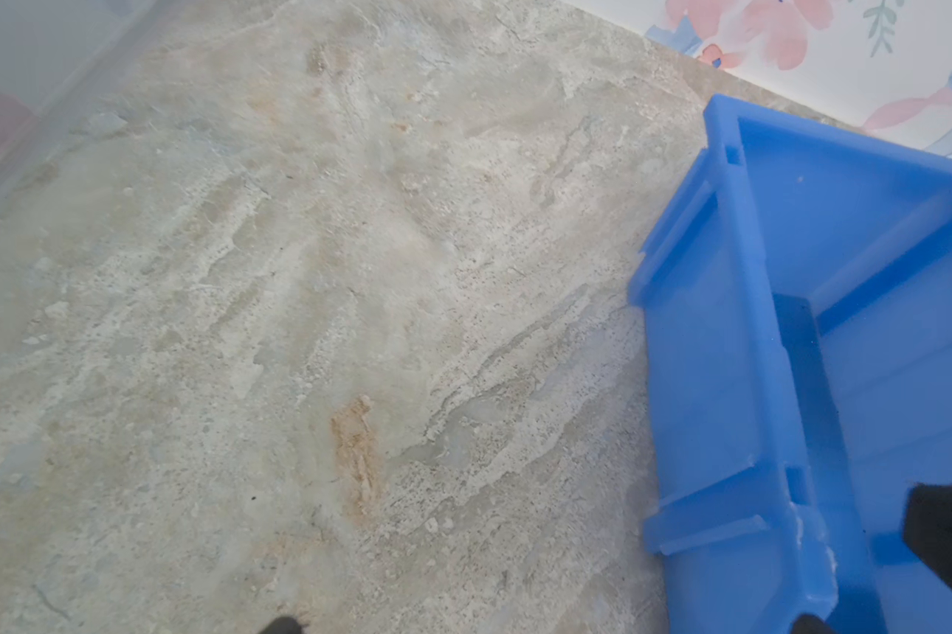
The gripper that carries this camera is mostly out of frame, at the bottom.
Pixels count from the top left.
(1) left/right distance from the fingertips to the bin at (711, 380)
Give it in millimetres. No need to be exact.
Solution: 70 to the right
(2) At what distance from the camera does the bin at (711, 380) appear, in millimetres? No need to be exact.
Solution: 216
